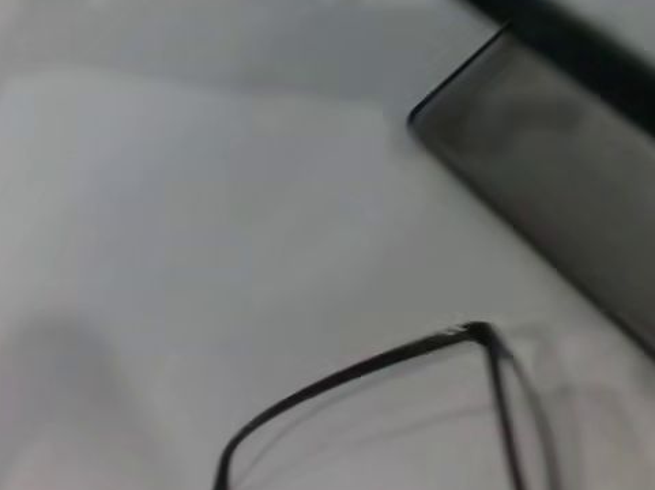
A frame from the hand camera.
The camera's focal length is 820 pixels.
Question: Looking at this photo, what's the depth of the surface at <130, 252>?
A: 26.3 inches
B: 15.8 inches
Answer: B

Question: Guess how far the surface at <337, 347> is from the lens.
A: 1.8 inches
B: 3.5 inches
C: 13.1 inches
D: 6.8 inches
Answer: C

Question: Quick check: how far is the open case at <599, 207> from the surface at <564, 45>?
A: 2.7 inches
B: 4.3 inches
C: 1.6 inches
Answer: A

Question: If I'm looking through this camera, how far away is the open case at <599, 207>?
A: 20.1 inches
B: 12.1 inches
C: 33.4 inches
Answer: B

Question: Estimate the camera's range to the surface at <565, 139>.
A: 12.8 inches
B: 24.8 inches
Answer: A

Question: how far away is the surface at <564, 45> from the camera in this shot
A: 20.5 inches
B: 10.6 inches
Answer: B

